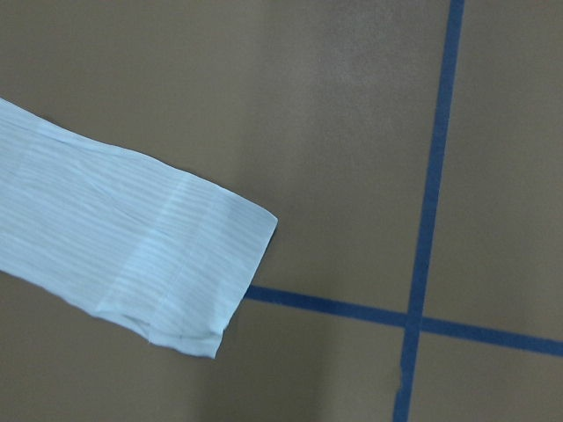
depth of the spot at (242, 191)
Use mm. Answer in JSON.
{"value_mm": 297}

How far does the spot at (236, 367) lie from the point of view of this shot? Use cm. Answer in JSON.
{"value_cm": 28.5}

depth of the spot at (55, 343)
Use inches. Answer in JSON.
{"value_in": 11.8}

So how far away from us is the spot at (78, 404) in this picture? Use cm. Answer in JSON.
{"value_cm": 29.3}

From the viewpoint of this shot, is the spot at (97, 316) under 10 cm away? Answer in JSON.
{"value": false}

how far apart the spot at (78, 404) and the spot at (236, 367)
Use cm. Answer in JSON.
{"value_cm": 11.9}

